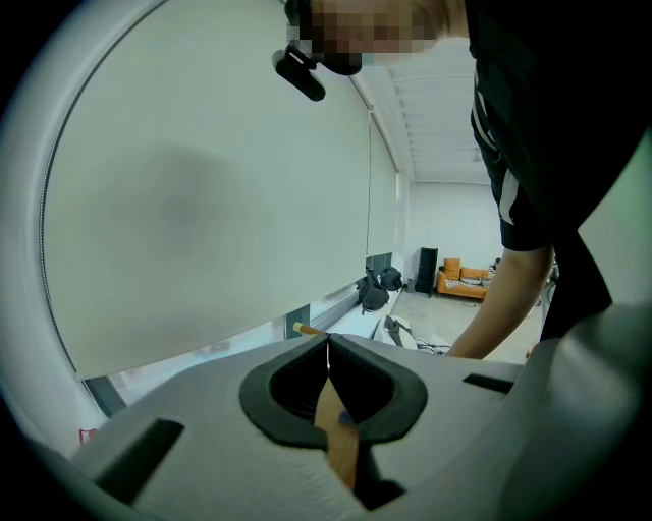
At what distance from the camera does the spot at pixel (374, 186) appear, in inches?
About 57.5 inches.

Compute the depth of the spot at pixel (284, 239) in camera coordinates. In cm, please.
The depth is 57.9 centimeters.

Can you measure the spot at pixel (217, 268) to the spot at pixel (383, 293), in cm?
Best guess: 153.9 centimeters.

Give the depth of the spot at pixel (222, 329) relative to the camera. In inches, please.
15.4 inches or so.

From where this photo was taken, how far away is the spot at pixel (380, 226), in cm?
Somewhere near 174.1 centimeters.

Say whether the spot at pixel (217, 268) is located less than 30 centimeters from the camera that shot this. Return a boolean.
false

